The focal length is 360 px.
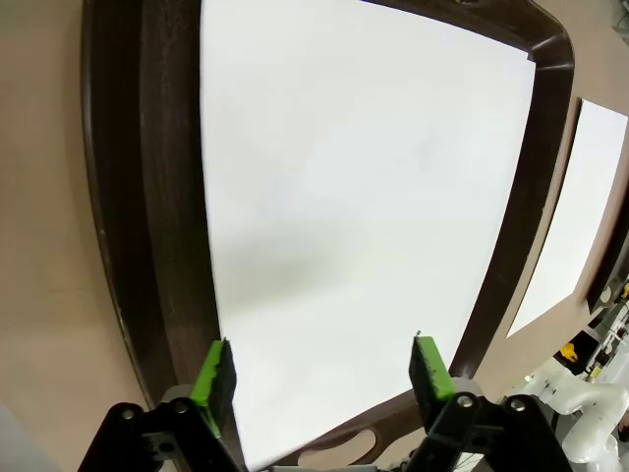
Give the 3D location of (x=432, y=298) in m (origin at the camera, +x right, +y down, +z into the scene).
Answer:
(0.089, 0.044, 0.254)

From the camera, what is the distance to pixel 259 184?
0.151 m

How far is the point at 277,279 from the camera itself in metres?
0.179

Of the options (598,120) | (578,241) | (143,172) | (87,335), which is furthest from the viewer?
(578,241)

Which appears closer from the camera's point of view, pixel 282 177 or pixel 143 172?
pixel 143 172

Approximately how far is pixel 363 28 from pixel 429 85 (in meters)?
0.050

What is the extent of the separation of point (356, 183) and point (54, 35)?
0.153m

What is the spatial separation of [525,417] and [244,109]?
0.146m

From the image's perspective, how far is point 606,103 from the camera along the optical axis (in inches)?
11.28

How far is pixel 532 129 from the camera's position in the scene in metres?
0.218

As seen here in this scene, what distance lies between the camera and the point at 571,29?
0.682 ft

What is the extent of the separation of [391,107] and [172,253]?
124 millimetres

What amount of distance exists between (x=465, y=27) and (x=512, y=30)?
46 millimetres

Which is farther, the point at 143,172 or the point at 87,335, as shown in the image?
the point at 87,335

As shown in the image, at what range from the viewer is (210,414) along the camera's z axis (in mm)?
101

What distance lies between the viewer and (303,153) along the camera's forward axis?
0.505ft

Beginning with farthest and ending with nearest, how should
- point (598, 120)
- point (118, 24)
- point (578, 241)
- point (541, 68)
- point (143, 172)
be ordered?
1. point (578, 241)
2. point (598, 120)
3. point (541, 68)
4. point (143, 172)
5. point (118, 24)

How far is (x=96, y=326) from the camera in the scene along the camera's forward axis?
15.4 cm

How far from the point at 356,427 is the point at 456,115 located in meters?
0.281

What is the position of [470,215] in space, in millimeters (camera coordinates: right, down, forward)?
(109, -17, 230)

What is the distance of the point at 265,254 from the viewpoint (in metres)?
0.169

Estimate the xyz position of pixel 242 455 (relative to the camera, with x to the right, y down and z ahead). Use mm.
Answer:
(-57, 173, 244)

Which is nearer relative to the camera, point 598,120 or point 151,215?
point 151,215
